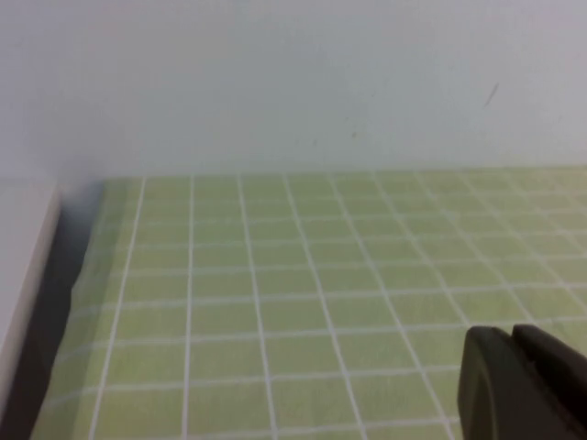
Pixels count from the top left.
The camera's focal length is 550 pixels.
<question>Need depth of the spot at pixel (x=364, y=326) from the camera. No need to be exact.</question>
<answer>As far as I can tell, the spot at pixel (x=364, y=326) is 42 cm from the camera.</answer>
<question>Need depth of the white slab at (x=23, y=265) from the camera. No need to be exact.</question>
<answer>As far as I can tell, the white slab at (x=23, y=265) is 48 cm from the camera.</answer>
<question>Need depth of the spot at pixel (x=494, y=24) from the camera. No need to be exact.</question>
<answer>As far as I can tell, the spot at pixel (x=494, y=24) is 61 cm from the camera.</answer>
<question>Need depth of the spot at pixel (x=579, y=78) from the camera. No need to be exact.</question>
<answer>As far as I can tell, the spot at pixel (x=579, y=78) is 66 cm from the camera.</answer>
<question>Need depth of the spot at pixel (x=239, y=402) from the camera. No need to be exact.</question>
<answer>As far as I can tell, the spot at pixel (x=239, y=402) is 35 cm from the camera.</answer>
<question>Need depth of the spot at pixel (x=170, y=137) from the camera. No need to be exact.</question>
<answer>As far as I can tell, the spot at pixel (x=170, y=137) is 62 cm from the camera.</answer>
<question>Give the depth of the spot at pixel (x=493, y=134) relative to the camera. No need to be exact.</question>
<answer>The estimated depth of the spot at pixel (x=493, y=134) from the camera is 68 cm.</answer>
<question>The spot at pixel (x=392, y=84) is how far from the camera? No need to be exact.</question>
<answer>The scene depth at the spot at pixel (x=392, y=84) is 63 cm.</answer>
